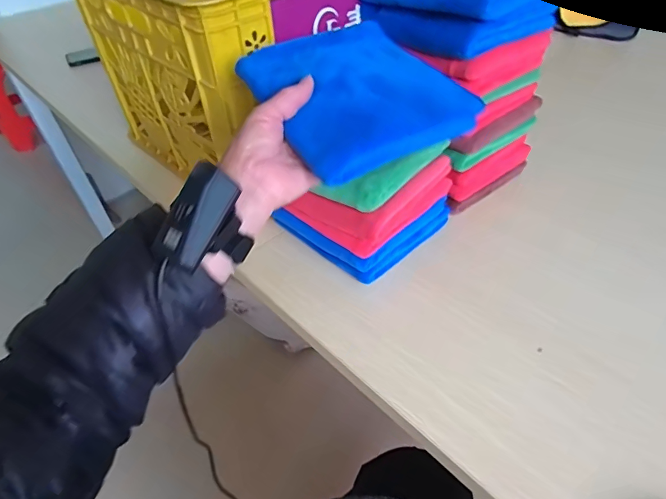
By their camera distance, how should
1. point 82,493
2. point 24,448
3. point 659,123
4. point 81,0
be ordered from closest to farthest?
point 24,448 → point 82,493 → point 81,0 → point 659,123

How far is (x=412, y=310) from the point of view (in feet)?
1.59

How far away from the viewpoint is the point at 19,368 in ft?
0.90

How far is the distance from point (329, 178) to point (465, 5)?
0.883 ft

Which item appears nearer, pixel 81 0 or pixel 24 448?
pixel 24 448

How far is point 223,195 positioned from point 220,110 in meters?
0.25

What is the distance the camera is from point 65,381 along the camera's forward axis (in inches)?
10.83

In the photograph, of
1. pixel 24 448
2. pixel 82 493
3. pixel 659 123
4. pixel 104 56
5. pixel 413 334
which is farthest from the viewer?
pixel 659 123

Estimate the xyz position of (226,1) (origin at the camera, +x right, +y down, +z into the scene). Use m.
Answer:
(-0.108, -0.251, 0.436)

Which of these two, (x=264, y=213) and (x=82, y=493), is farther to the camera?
(x=264, y=213)

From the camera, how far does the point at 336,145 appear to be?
0.35 meters

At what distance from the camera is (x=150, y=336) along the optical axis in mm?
294

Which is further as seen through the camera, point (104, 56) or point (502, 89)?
point (104, 56)

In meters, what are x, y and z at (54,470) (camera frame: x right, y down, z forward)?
(-0.159, 0.126, 0.247)

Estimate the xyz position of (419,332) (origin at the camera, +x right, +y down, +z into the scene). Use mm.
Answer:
(93, 89, 462)

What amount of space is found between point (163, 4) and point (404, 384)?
0.48 m

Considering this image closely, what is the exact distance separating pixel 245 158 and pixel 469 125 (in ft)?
0.68

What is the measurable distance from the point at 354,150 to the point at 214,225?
0.13 meters

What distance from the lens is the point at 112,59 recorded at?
68.1cm

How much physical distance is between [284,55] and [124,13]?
0.28 meters

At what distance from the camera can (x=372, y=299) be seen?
0.50m

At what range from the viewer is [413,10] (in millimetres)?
509

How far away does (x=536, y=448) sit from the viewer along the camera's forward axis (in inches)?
15.11
